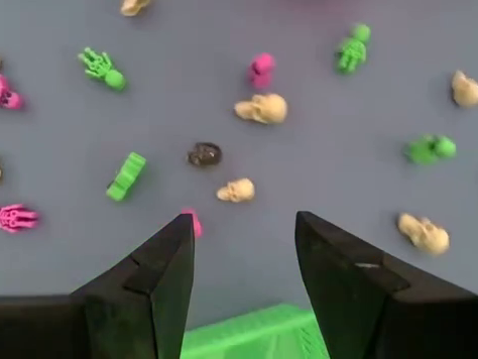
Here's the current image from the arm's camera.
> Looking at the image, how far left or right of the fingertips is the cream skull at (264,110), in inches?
Probably 1.0 in right.
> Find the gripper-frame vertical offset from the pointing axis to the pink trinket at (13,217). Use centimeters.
Move the gripper 4.5 cm down.
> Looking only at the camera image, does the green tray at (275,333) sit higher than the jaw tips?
No.
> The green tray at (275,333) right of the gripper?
yes
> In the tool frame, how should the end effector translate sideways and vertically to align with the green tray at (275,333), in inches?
Go 0.9 in right and 3.3 in down.
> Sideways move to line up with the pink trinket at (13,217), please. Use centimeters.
14.1 cm left or so.
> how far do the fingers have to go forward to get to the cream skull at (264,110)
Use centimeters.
Approximately 12.6 cm.
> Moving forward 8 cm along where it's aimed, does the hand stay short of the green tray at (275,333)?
no
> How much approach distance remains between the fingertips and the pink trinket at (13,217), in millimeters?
95 mm from the fingertips.
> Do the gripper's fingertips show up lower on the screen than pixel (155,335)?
No.
